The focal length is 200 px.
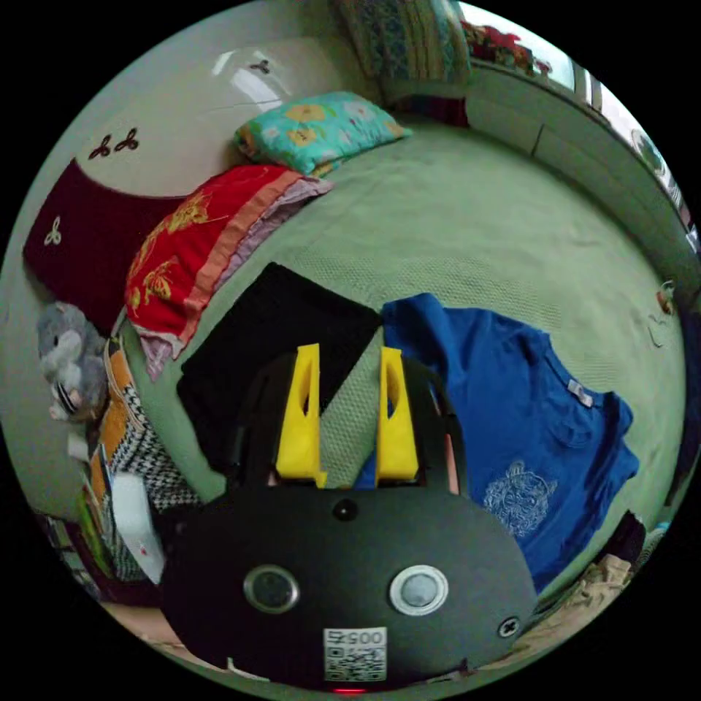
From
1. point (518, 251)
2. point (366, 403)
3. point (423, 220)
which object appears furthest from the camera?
point (423, 220)

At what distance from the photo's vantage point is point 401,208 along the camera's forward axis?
39.7 centimetres

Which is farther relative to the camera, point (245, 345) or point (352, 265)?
point (352, 265)

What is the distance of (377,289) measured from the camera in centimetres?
32.4

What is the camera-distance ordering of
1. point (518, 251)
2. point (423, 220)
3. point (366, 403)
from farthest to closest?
point (423, 220) > point (518, 251) > point (366, 403)

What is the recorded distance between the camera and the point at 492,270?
291 mm

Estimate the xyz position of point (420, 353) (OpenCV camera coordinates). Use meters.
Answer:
(0.086, 0.000, 0.259)

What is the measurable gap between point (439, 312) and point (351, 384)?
0.147 m

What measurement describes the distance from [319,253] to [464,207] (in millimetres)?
349

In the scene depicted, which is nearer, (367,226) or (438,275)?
(438,275)

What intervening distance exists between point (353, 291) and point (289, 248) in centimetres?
19.3

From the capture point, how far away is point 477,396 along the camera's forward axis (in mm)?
226

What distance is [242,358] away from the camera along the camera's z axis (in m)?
0.261

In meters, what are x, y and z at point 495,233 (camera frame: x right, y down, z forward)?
(0.287, -0.244, 0.313)

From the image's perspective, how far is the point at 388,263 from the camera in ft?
1.152

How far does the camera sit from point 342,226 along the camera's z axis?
16.38 inches

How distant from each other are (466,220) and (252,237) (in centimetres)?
48.4

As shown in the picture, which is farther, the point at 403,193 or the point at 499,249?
the point at 403,193

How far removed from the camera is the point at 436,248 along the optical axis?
335 mm

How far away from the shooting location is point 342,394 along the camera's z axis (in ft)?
0.802

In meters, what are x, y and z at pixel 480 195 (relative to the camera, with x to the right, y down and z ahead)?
(0.320, -0.399, 0.362)

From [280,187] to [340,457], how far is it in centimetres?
59.7

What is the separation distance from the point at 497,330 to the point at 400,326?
0.148 meters
